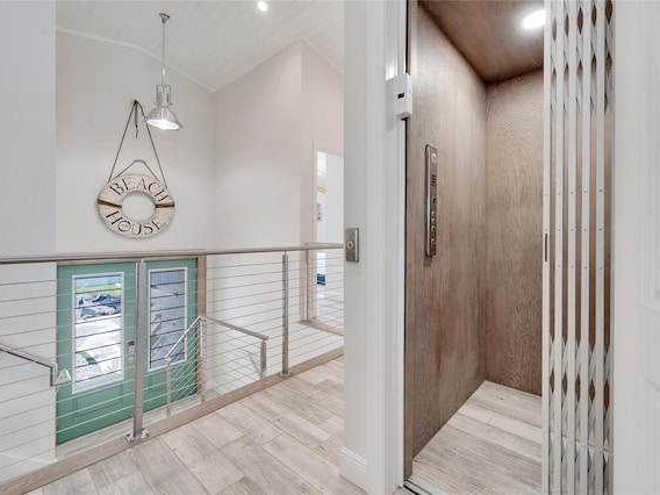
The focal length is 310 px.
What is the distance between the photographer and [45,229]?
6.91 ft

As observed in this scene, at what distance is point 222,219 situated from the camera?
4604 mm

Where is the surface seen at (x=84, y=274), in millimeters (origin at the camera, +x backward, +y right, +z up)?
(-3803, -2861, -318)

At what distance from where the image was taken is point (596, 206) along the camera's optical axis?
0.84 m

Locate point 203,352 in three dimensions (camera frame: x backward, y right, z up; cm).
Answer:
(-460, -181, -152)

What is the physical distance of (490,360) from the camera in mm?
1985

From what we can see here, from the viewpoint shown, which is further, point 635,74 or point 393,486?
point 393,486

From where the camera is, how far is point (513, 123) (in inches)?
73.6

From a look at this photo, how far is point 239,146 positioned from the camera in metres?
4.27

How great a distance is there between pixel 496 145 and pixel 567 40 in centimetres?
111

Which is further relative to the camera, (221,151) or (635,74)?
(221,151)

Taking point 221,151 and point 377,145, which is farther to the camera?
point 221,151

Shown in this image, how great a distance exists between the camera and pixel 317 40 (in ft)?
11.2

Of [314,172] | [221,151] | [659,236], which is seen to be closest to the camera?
[659,236]

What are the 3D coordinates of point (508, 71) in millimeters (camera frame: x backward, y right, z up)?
(-1829, 1087, 1069)

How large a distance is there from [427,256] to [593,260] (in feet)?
1.91

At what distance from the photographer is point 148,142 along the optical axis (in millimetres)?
4187

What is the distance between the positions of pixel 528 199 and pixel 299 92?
8.63ft

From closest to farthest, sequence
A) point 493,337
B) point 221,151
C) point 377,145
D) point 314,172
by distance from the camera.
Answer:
point 377,145 → point 493,337 → point 314,172 → point 221,151

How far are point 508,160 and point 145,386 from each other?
15.5 ft

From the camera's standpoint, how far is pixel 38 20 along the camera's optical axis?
83.7 inches

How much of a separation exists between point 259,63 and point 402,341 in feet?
13.1

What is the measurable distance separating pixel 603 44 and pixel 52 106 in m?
2.95
